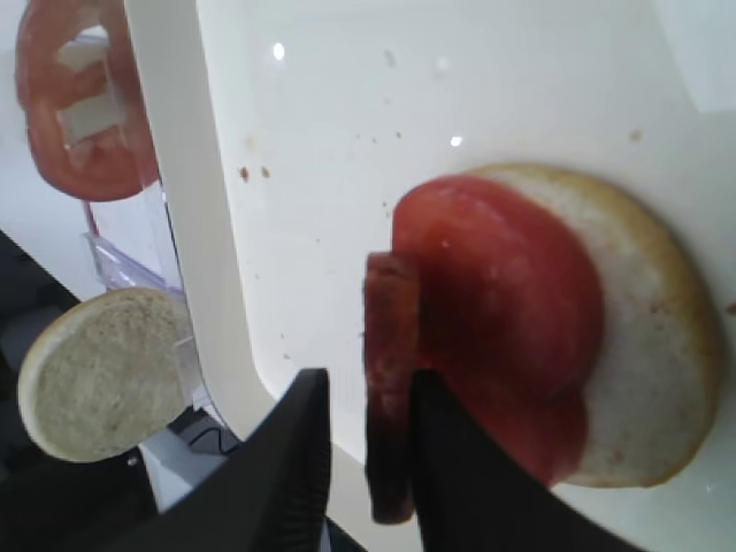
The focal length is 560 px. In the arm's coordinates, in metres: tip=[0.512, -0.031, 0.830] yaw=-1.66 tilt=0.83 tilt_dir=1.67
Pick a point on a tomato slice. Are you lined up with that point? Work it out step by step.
Tomato slice: pixel (506, 346)
Spot straight below the gripper: (450, 322)
Error right in the picture: about 0.016 m
Error up in the picture: about 0.001 m
Picture right, in the arm's axes = (cos(yaw), sin(yaw)) = (cos(-1.66), sin(-1.66)) = (-0.089, -0.996)
Picture up, in the arm's axes = (-sin(yaw), cos(yaw)) = (0.996, -0.089)
Move = error right * picture right + error up * picture up = 0.016 * (-0.089, -0.996) + 0.001 * (0.996, -0.089) = (0.000, -0.016) m
Goal = tip + move = (0.512, -0.031) + (0.000, -0.016) = (0.512, -0.047) m
Distance to move = sqrt(0.000^2 + (-0.016)^2) = 0.016 m
Lined up (within 0.02 m)? 0.016 < 0.02, so yes
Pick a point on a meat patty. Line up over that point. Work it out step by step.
Meat patty: pixel (391, 385)
Spot straight below the gripper: (450, 322)
Error right in the picture: about 0.016 m (as if seen from straight overhead; perspective puts the point's pixel left of the landing spot)
Error up in the picture: about 0.012 m (as if seen from straight overhead; perspective puts the point's pixel below the landing spot)
Picture right, in the arm's axes = (cos(yaw), sin(yaw)) = (cos(-1.66), sin(-1.66)) = (-0.089, -0.996)
Picture up, in the arm's axes = (-sin(yaw), cos(yaw)) = (0.996, -0.089)
Move = error right * picture right + error up * picture up = 0.016 * (-0.089, -0.996) + 0.012 * (0.996, -0.089) = (0.011, -0.017) m
Goal = tip + move = (0.512, -0.031) + (0.011, -0.017) = (0.523, -0.048) m
Distance to move = sqrt(0.011^2 + (-0.017)^2) = 0.02025 m
Lined up before the move (within 0.02 m)? 0.02025 >= 0.02, so no
